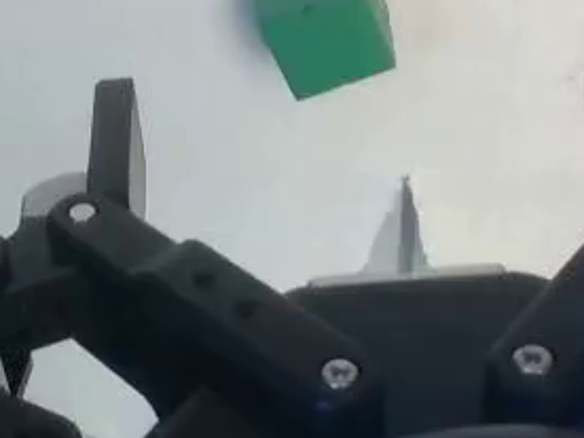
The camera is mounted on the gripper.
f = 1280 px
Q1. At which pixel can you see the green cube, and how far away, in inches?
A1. (326, 11), 22.5 inches

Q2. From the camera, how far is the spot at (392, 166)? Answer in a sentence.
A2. The depth of the spot at (392, 166) is 27.6 inches.

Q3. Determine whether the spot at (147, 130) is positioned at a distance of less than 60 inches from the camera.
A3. yes

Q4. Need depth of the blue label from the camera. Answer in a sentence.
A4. This photo doesn't show any blue label.

